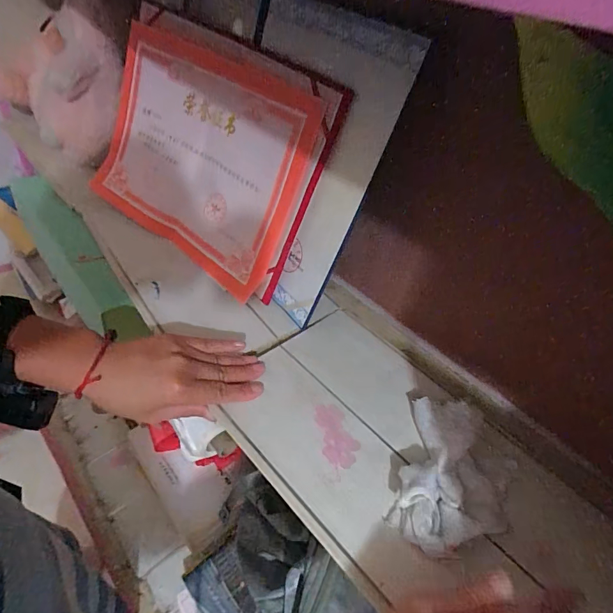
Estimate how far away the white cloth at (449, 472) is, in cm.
34.2
